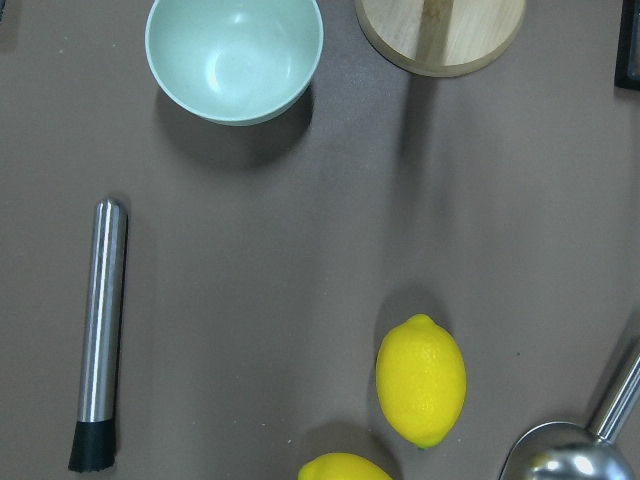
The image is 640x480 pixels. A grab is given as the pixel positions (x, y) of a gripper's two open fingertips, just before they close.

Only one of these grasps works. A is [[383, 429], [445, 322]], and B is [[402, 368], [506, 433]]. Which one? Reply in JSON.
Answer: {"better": "A", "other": "finger_hits_object"}

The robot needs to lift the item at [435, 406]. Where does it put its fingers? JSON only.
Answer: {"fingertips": [[364, 346], [471, 406]]}

